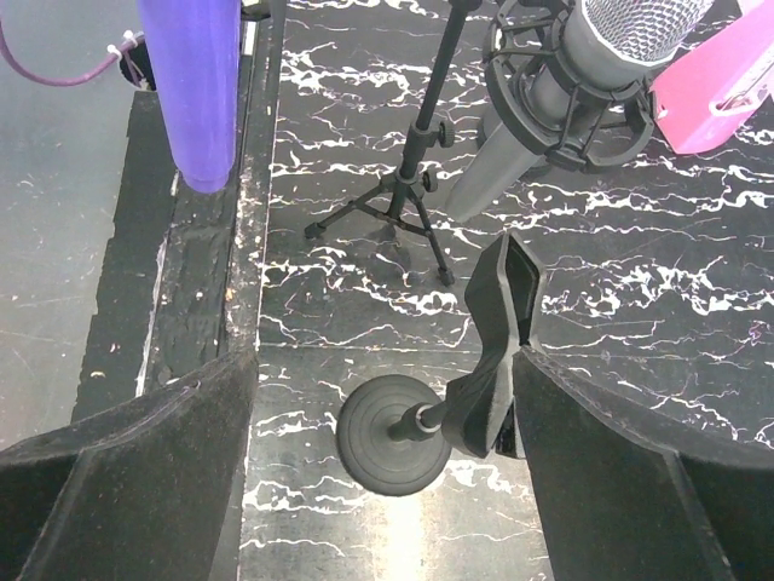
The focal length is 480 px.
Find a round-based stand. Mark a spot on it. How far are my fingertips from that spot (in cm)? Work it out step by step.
Where the fingertips would meet: pixel (382, 358), depth ≈ 14.9 cm
Round-based stand: pixel (391, 466), depth ≈ 43.7 cm
Forward = object depth - fingertip depth = 43.7 - 14.9 = 28.8 cm
Right of the fingertips ≈ 0.5 cm
Down from the fingertips ≈ 13.8 cm
Straight-line distance = sqrt(forward^2 + right^2 + down^2) = sqrt(28.8^2 + 0.5^2 + 13.8^2) = 31.9 cm
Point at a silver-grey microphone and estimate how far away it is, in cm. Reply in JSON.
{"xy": [617, 41], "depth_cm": 19.3}
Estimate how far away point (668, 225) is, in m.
0.58
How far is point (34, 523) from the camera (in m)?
0.06
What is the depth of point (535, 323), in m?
0.16
